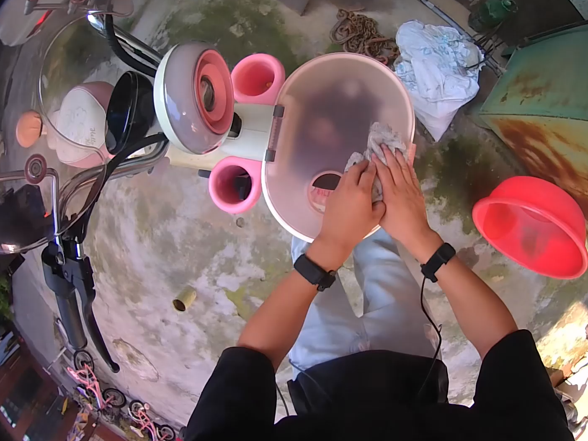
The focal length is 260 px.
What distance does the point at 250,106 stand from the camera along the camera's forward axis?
46.9cm

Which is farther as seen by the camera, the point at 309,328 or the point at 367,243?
the point at 367,243

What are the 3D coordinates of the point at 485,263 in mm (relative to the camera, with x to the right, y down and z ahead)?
(1090, 249, 1164)

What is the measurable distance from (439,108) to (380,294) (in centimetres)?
72.5

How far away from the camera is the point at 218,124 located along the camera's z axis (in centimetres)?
33.0

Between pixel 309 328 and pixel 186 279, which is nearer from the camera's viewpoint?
pixel 309 328

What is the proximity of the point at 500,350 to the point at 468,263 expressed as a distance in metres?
1.181

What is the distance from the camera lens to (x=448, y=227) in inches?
44.45

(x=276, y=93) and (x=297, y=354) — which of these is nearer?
(x=276, y=93)

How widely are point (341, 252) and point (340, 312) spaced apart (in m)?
0.302

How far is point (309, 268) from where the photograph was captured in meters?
0.348

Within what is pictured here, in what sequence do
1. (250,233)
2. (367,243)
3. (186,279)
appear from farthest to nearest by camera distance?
(186,279) → (250,233) → (367,243)

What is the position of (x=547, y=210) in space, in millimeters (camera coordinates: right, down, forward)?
(818, -37, 534)

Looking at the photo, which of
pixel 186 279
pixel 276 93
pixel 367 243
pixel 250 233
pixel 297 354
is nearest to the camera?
pixel 276 93

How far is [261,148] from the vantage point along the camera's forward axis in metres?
0.476

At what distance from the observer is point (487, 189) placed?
1.023 meters

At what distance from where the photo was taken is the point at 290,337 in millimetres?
346

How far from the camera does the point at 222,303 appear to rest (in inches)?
58.22

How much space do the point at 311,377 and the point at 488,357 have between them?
0.345 metres

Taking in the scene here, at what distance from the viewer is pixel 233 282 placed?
55.88 inches

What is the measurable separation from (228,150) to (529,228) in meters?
1.420

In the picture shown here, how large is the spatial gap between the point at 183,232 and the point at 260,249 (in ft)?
1.529

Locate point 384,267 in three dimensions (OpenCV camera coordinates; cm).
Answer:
(25.7, 13.6, 69.8)
